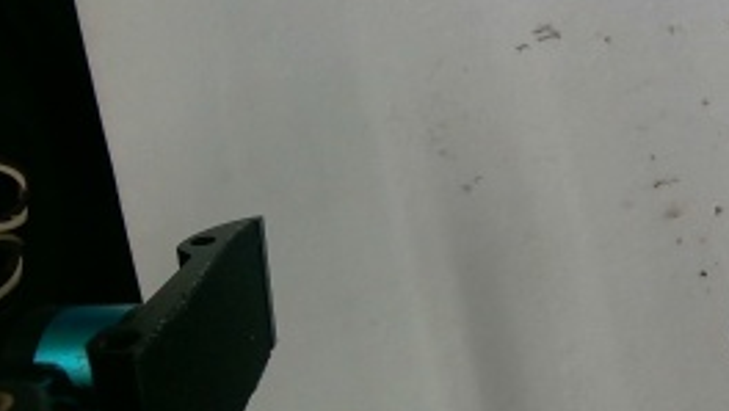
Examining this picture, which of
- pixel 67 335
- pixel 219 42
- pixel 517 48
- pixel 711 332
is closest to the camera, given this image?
pixel 67 335

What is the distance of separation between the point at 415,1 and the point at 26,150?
255 millimetres

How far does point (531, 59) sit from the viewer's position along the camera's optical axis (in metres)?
0.205

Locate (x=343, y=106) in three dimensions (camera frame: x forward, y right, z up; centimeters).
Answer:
(21.7, -0.7, 3.5)

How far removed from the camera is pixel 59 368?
7.4 cm

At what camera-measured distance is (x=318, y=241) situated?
0.214 m

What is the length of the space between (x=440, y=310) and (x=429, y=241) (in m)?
0.024

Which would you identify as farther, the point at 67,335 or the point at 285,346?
the point at 285,346

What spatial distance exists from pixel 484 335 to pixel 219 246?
129 mm

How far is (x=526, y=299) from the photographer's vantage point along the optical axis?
0.197 metres

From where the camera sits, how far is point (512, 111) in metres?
0.205

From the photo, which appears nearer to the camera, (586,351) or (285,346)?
(586,351)

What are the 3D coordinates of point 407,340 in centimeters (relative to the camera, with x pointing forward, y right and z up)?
(20.4, 1.5, -4.6)

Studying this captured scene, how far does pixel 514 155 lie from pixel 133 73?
0.144 meters

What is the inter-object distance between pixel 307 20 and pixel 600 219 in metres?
0.126

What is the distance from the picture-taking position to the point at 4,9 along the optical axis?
36.1 centimetres

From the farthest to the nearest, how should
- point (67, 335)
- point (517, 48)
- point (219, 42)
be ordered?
point (219, 42)
point (517, 48)
point (67, 335)

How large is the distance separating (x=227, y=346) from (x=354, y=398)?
0.410ft

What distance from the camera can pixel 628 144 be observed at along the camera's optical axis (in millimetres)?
195

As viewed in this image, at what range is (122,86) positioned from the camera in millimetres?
235

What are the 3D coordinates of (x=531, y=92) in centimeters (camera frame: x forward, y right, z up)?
(20.4, 5.8, 3.9)

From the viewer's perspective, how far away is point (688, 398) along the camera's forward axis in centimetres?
18.3
